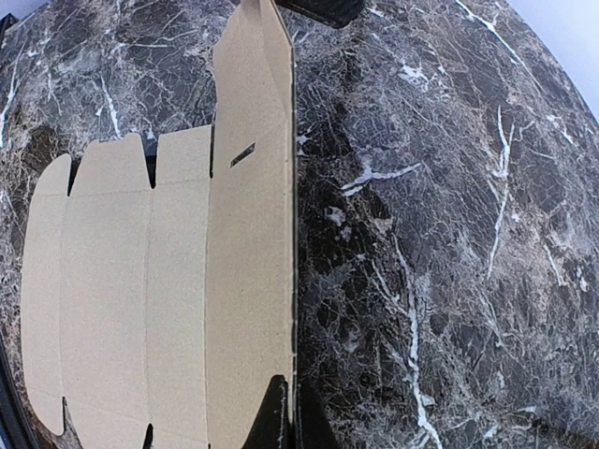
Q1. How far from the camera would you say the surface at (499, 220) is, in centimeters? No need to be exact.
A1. about 23cm

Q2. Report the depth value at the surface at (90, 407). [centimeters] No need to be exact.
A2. about 19cm

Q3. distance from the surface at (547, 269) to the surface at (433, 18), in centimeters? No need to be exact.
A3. about 29cm

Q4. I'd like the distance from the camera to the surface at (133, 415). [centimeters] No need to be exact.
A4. about 19cm

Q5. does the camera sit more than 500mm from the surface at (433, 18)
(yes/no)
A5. no

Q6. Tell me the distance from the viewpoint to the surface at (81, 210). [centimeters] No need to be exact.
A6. about 23cm

